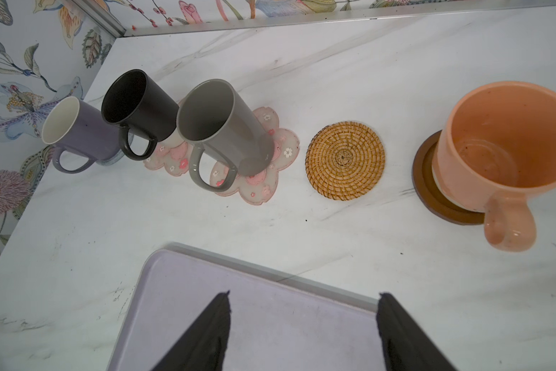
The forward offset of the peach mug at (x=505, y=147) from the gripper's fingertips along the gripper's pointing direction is 6.9 inches.
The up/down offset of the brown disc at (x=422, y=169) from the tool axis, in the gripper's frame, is 1.4 inches down.
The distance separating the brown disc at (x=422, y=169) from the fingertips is 9.6 inches.
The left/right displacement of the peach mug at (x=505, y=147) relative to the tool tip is 8.3 inches right.
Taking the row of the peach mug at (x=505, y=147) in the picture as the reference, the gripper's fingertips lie below it.
